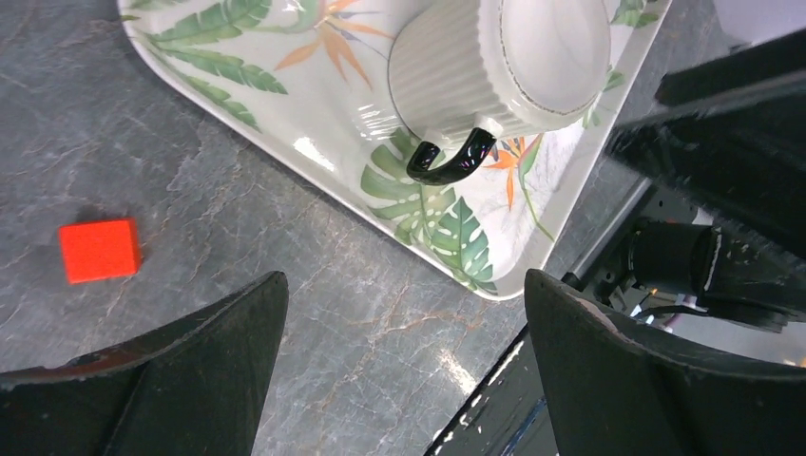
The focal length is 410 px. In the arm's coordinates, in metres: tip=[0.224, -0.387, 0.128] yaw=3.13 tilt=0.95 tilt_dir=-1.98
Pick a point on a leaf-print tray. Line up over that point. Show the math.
Leaf-print tray: at (276, 62)
Where the gripper would land: (317, 255)
Gap right in the image: about -0.024 m
Gap up in the image: about 0.109 m
Image right, in the arm's axes = (cos(yaw), sin(yaw)) = (cos(3.13), sin(3.13)) = (-1.000, 0.012)
Image up, in the arm's axes = (-sin(yaw), cos(yaw)) = (-0.012, -1.000)
Move = gap right * image right + gap up * image up = -0.024 * (-1.000, 0.012) + 0.109 * (-0.012, -1.000) = (0.023, -0.109) m
Goal = tip + move = (0.224, -0.387) + (0.023, -0.109) = (0.247, -0.496) m
Length of the move = sqrt(0.023^2 + (-0.109)^2) = 0.111 m
Already lined up (within 0.02 m)? 0.111 >= 0.02, so no
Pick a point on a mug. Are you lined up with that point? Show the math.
Mug: at (499, 62)
Where the gripper would land: (317, 255)
Gap right in the image: about 0.054 m
Gap up in the image: about 0.091 m
Image right, in the arm's axes = (cos(yaw), sin(yaw)) = (cos(3.13), sin(3.13)) = (-1.000, 0.012)
Image up, in the arm's axes = (-sin(yaw), cos(yaw)) = (-0.012, -1.000)
Move = gap right * image right + gap up * image up = 0.054 * (-1.000, 0.012) + 0.091 * (-0.012, -1.000) = (-0.055, -0.090) m
Goal = tip + move = (0.224, -0.387) + (-0.055, -0.090) = (0.169, -0.477) m
Length of the move = sqrt((-0.055)^2 + (-0.090)^2) = 0.105 m
Lined up (within 0.02 m)? 0.105 >= 0.02, so no
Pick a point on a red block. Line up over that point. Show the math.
Red block: at (99, 242)
Where the gripper would land: (317, 255)
Gap right in the image: about -0.104 m
Gap up in the image: about 0.013 m
Image right, in the arm's axes = (cos(yaw), sin(yaw)) = (cos(3.13), sin(3.13)) = (-1.000, 0.012)
Image up, in the arm's axes = (-sin(yaw), cos(yaw)) = (-0.012, -1.000)
Move = gap right * image right + gap up * image up = -0.104 * (-1.000, 0.012) + 0.013 * (-0.012, -1.000) = (0.104, -0.014) m
Goal = tip + move = (0.224, -0.387) + (0.104, -0.014) = (0.328, -0.401) m
Length of the move = sqrt(0.104^2 + (-0.014)^2) = 0.105 m
Already lined up (within 0.02 m)? 0.105 >= 0.02, so no
